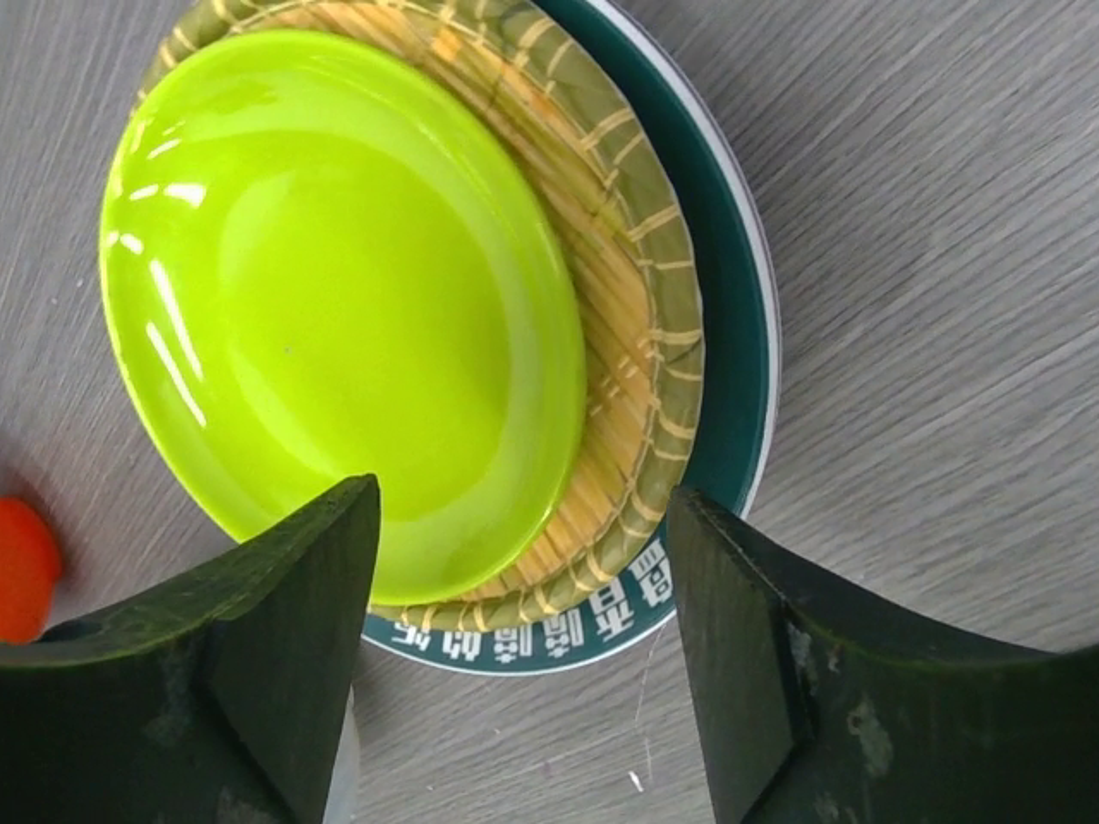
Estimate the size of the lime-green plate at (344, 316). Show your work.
Actual size ≈ 15.0 cm
Opposite edges: (208, 47), (477, 584)
Size in pixels = √((477 − 208)² + (584 − 47)²) = 601 px
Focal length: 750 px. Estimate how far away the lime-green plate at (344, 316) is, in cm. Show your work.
Distance from the camera = focal length × actual size ÷ size in pixels = 750 × 15.0 ÷ 601 = 18.7 cm
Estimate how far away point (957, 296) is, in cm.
16.2
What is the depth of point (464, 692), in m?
0.277
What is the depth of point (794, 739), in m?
0.075
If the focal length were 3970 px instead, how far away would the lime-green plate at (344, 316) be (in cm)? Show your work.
Distance from the camera = focal length × actual size ÷ size in pixels = 3970 × 15.0 ÷ 601 = 99.1 cm
